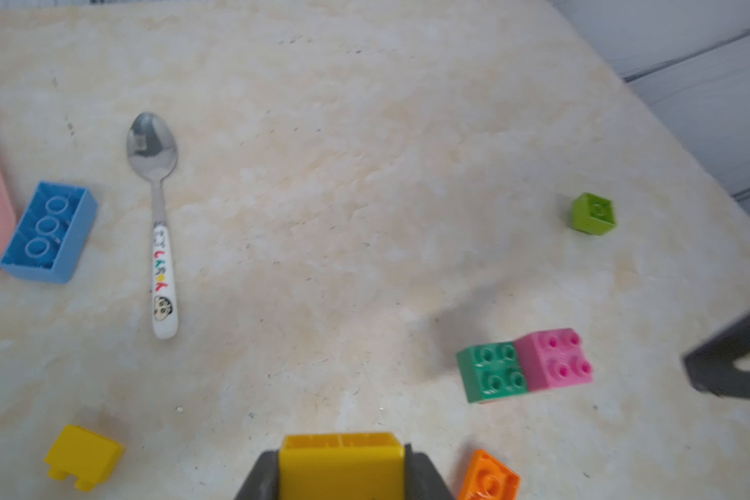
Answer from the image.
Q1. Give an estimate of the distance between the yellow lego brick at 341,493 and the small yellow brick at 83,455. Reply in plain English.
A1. About 20.4 centimetres, straight-line.

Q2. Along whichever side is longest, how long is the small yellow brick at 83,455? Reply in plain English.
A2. Estimated 3.9 centimetres.

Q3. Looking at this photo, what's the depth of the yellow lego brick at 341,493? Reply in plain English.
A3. Approximately 8.4 centimetres.

